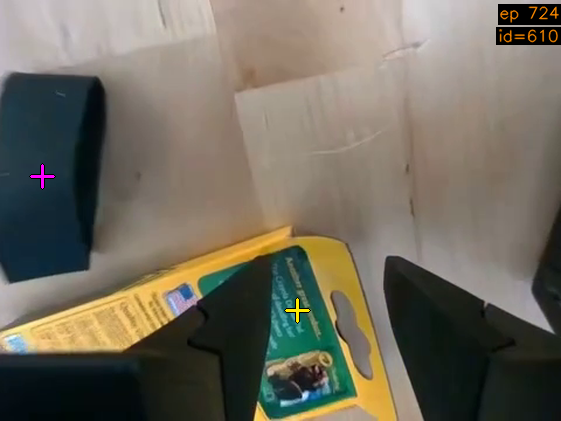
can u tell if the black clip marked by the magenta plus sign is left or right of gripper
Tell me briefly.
Pretty sure it's left.
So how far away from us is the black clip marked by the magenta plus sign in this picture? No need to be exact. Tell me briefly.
About 9 cm from the camera.
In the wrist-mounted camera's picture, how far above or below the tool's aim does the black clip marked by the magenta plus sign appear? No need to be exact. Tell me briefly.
Move 3 cm up.
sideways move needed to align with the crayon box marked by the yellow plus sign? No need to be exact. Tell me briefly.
Best guess: 1 cm left.
